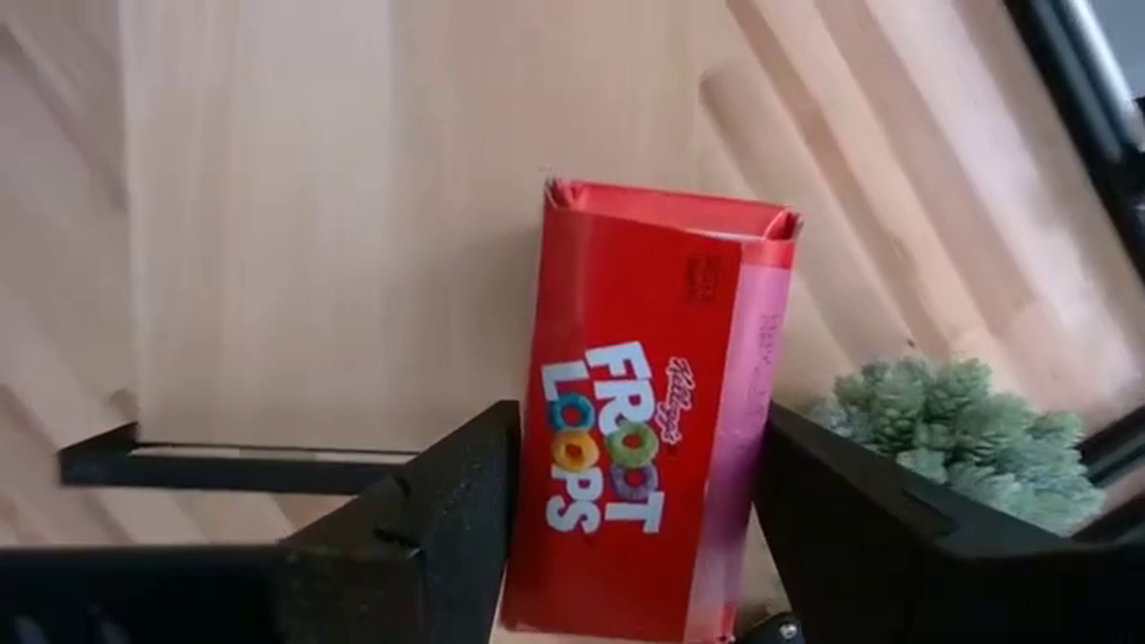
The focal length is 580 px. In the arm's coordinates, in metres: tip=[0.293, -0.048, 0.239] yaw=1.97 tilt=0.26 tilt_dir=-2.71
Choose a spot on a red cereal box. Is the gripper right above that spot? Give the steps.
Red cereal box: at (666, 262)
Going straight down, the gripper lands at: (638, 421)
Gap right in the picture: about 0.002 m
Gap up in the picture: about 0.030 m
Picture right, in the arm's axes = (cos(yaw), sin(yaw)) = (cos(1.97), sin(1.97)) = (-0.389, 0.921)
Picture up, in the arm's axes = (-sin(yaw), cos(yaw)) = (-0.921, -0.389)
Move = gap right * picture right + gap up * picture up = 0.002 * (-0.389, 0.921) + 0.030 * (-0.921, -0.389) = (-0.028, -0.010) m
Target = tip + move = (0.293, -0.048) + (-0.028, -0.010) = (0.265, -0.058) m
Length of the move = sqrt((-0.028)^2 + (-0.010)^2) = 0.030 m
Lined up (within 0.02 m)? 0.030 >= 0.02, so no
